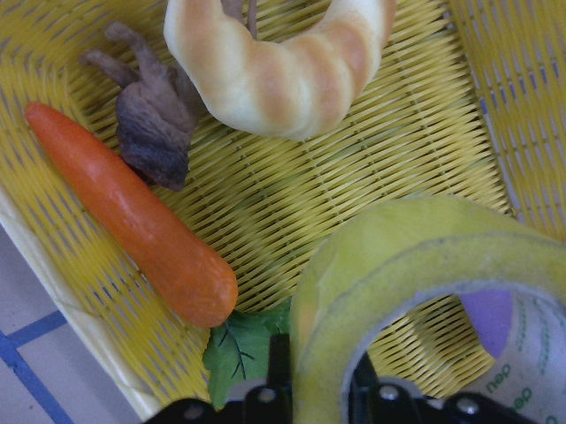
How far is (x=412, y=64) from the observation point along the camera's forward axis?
0.817 feet

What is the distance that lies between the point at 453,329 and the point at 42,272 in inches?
10.62

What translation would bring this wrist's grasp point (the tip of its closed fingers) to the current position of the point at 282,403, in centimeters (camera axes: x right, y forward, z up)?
(-1.2, -5.1, 0.8)

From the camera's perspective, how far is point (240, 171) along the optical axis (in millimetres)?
246

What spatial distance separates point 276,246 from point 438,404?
0.16 m

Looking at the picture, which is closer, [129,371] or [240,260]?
[129,371]

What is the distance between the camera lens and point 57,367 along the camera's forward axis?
0.851 ft

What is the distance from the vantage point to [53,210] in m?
0.19

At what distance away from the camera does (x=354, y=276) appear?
0.11 m

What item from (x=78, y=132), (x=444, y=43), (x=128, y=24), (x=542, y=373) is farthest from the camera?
(x=444, y=43)

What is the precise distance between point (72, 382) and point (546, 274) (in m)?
0.28

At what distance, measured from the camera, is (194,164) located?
238 mm

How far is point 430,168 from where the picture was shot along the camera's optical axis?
268mm

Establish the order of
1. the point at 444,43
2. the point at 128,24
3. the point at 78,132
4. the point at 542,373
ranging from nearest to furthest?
the point at 542,373
the point at 78,132
the point at 128,24
the point at 444,43

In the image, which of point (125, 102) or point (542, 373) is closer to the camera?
point (542, 373)

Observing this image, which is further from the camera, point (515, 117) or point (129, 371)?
point (515, 117)

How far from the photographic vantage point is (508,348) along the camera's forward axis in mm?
160

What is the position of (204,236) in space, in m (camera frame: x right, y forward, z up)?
(-0.052, 0.253, -0.017)

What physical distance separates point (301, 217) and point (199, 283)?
0.08 m

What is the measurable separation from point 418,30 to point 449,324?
0.675 ft

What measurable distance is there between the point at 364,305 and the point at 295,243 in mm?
157

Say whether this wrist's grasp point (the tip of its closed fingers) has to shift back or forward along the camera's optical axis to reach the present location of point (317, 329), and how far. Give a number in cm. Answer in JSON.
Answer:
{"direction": "back", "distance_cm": 4.7}

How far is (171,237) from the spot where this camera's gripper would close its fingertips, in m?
0.10

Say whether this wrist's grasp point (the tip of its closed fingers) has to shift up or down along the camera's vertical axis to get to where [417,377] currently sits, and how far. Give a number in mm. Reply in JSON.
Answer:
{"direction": "down", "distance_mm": 67}

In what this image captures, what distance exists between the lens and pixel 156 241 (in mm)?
211

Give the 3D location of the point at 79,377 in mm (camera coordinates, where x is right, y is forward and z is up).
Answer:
(-135, 264, -109)

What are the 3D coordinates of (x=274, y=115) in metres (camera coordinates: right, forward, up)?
(-0.006, 0.192, 0.044)
